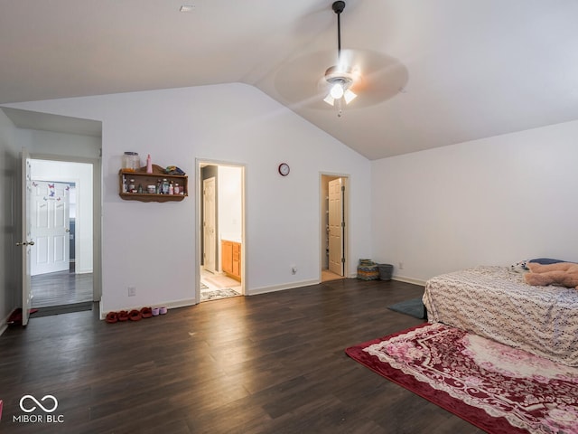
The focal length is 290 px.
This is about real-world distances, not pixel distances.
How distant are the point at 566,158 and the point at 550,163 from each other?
0.53ft

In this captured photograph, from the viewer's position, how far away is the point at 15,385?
2.25 meters

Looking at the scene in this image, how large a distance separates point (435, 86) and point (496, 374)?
126 inches

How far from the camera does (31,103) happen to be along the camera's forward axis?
10.9 ft

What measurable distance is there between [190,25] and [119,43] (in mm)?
629

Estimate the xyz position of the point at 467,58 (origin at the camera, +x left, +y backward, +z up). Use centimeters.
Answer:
(-193, -319, 171)

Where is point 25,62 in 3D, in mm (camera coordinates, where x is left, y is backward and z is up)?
(2220, -2486, 1298)

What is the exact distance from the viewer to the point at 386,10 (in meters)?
2.81

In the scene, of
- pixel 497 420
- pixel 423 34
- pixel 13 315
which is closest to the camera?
pixel 497 420

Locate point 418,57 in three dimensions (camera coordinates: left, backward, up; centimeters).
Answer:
(-146, -332, 180)

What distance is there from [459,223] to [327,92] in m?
3.03

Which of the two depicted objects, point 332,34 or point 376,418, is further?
point 332,34

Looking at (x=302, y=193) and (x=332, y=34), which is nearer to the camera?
(x=332, y=34)

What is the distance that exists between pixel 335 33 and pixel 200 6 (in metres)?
1.58

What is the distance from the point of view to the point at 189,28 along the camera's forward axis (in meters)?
2.58

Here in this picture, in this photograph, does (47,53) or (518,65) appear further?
(518,65)

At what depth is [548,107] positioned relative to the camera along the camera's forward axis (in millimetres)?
3578

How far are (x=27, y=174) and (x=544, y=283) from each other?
5938 mm

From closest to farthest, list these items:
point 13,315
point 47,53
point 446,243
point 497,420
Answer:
point 497,420 → point 47,53 → point 13,315 → point 446,243

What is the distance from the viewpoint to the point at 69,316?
3787mm

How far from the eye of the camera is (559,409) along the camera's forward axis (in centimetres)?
192

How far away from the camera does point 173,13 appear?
7.57 feet

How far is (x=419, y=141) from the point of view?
201 inches
